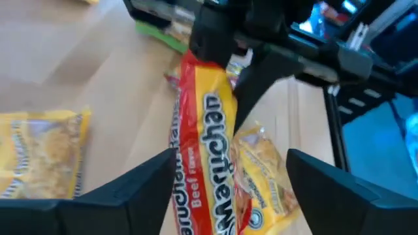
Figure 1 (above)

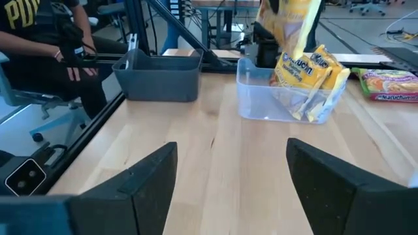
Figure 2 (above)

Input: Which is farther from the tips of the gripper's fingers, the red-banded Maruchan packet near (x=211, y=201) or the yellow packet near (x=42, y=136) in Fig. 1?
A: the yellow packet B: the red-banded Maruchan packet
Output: A
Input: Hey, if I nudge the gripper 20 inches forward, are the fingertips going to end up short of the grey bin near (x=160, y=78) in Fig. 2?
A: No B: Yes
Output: A
